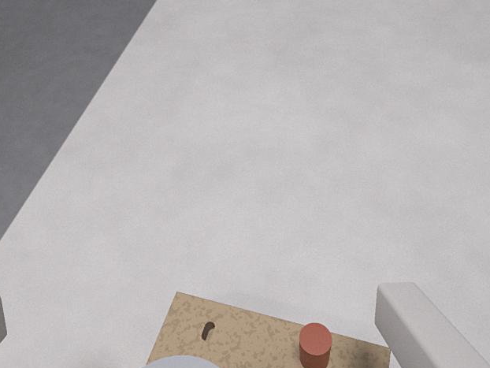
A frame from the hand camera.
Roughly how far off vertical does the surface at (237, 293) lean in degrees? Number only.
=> 90
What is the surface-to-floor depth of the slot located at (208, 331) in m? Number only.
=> 0.010
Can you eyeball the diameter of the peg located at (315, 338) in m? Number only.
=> 0.013
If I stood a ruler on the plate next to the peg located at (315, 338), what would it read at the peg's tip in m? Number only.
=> 0.026
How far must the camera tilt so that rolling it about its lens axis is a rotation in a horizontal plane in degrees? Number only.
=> 38
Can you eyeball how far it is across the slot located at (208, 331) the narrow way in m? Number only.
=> 0.005
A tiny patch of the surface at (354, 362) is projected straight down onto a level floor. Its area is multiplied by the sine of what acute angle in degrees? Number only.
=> 90
